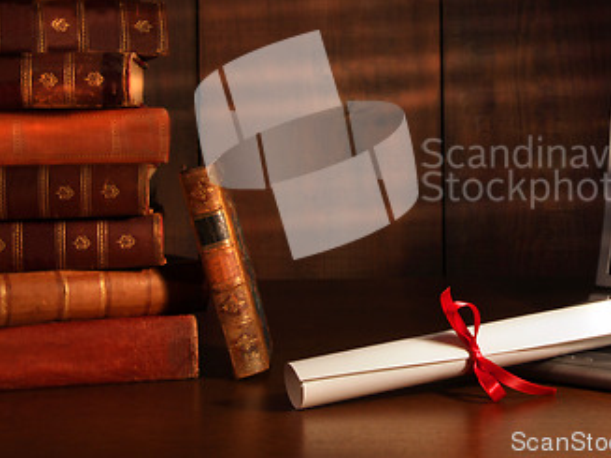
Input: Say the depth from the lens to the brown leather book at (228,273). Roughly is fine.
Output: Somewhere near 1.4 m.
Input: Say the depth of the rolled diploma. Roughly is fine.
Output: Somewhere near 1.3 m.
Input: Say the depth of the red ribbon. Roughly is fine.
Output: Somewhere near 1.3 m.
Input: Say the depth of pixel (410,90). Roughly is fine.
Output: Somewhere near 2.1 m.
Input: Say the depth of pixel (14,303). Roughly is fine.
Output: Somewhere near 1.4 m.
